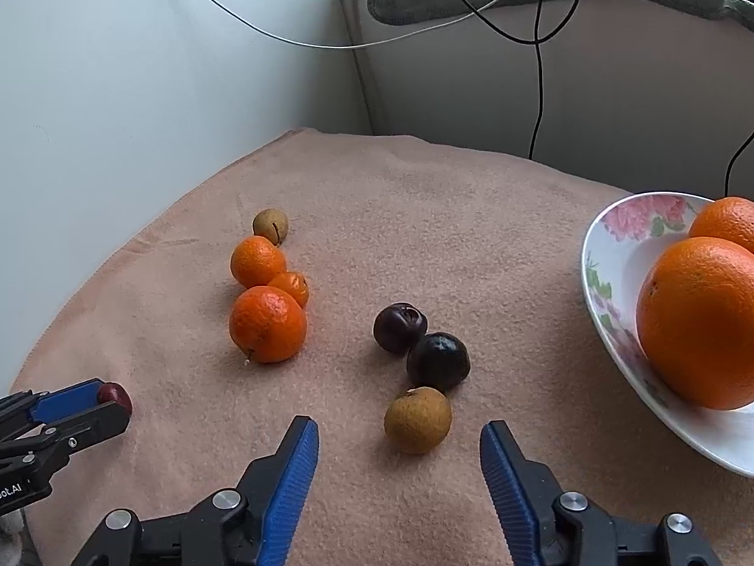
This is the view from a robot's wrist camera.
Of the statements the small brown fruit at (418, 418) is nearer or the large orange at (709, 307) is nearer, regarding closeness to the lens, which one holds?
the large orange is nearer
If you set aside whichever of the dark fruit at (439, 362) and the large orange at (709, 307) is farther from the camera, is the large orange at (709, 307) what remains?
yes
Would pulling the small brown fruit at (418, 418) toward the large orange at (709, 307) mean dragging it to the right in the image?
yes
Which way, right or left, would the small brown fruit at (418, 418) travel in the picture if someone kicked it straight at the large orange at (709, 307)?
right
